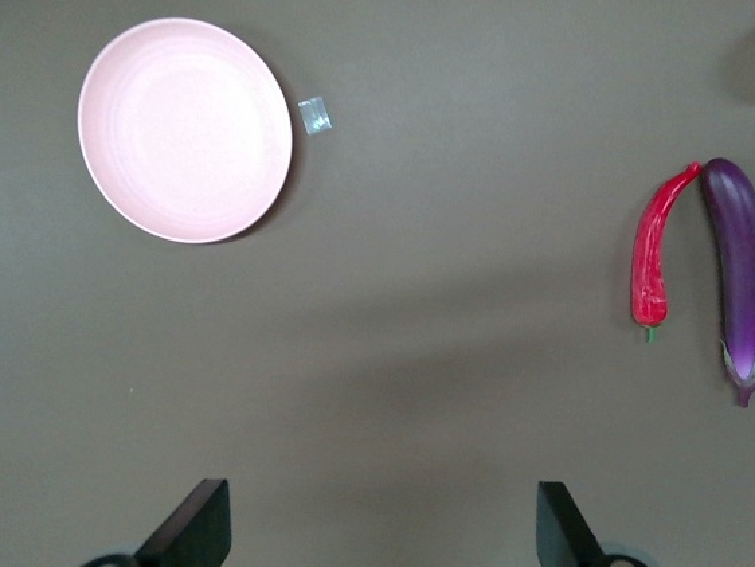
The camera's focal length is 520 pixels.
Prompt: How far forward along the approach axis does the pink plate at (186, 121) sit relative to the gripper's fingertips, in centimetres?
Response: 33.8 cm

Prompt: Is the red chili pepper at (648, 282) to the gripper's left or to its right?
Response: right

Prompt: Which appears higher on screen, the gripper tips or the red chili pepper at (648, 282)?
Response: the red chili pepper at (648, 282)

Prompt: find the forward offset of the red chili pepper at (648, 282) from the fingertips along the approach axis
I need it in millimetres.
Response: 339 mm

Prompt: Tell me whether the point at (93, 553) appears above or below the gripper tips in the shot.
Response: below

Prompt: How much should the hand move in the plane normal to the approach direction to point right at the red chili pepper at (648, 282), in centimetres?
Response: right by 23.1 cm, up by 4.5 cm

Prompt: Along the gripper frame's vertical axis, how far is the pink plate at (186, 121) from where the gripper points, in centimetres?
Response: up by 19.7 cm

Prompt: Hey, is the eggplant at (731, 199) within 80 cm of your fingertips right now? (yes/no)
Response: yes

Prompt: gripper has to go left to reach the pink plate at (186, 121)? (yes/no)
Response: yes

